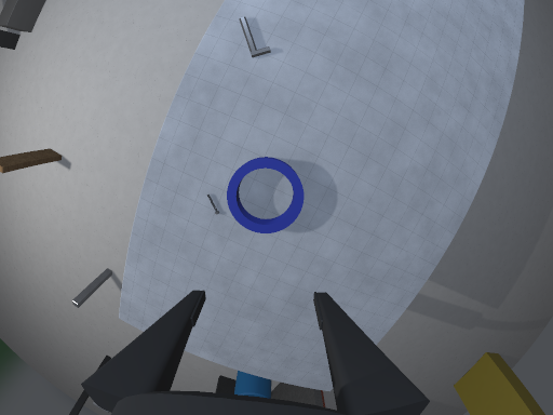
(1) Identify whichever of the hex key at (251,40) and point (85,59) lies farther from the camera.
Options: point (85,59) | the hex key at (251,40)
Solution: point (85,59)
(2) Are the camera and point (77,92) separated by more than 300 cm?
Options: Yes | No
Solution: No
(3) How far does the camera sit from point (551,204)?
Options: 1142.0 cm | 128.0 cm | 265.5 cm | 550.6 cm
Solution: 128.0 cm
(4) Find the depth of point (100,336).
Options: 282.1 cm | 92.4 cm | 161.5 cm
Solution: 161.5 cm
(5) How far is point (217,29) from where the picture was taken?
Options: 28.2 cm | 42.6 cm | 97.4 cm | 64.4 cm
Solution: 28.2 cm
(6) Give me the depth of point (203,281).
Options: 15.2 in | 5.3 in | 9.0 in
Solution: 15.2 in
